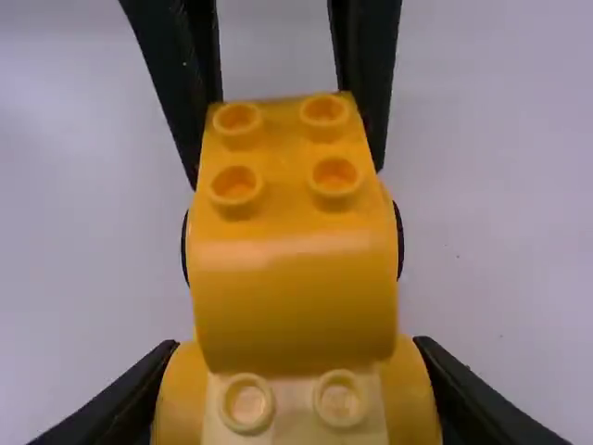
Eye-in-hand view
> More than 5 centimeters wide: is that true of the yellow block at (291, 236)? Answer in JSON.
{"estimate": false}
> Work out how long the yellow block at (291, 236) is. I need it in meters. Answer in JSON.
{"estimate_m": 0.052}
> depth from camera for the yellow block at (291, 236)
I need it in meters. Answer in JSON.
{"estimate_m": 0.057}
